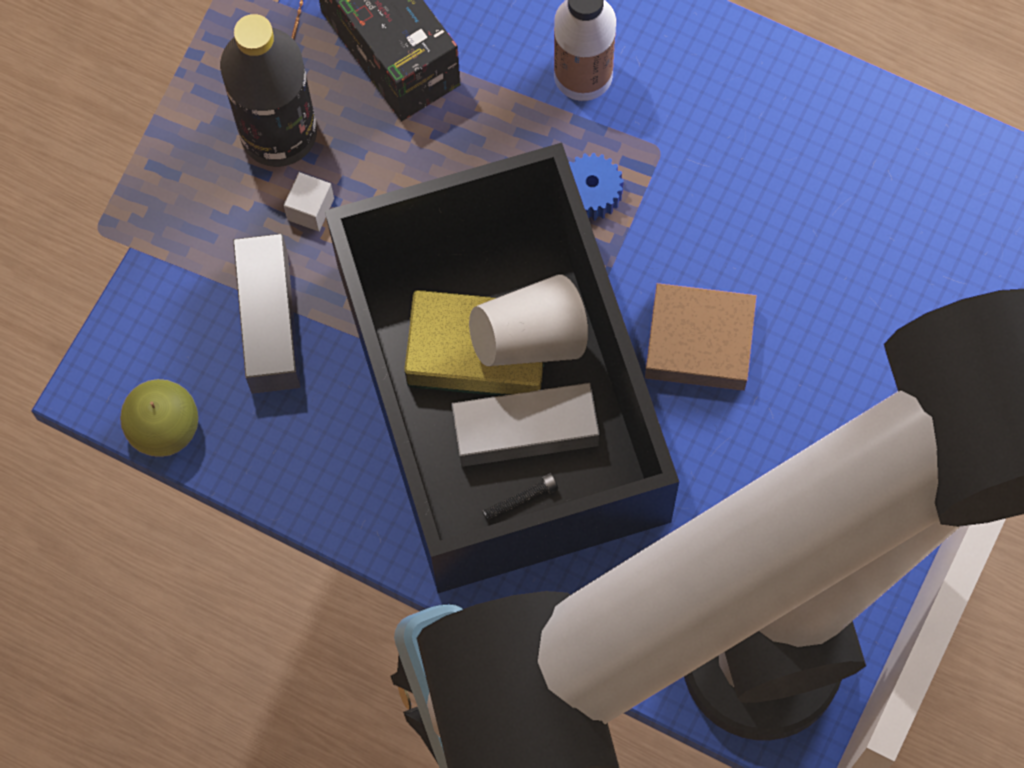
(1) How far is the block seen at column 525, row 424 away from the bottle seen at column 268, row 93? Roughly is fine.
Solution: Approximately 0.3 m.
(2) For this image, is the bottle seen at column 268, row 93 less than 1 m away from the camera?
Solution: No
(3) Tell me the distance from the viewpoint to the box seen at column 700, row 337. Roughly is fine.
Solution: It's about 1.9 m away.
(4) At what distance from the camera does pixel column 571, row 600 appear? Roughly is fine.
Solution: It's roughly 1.4 m from the lens.
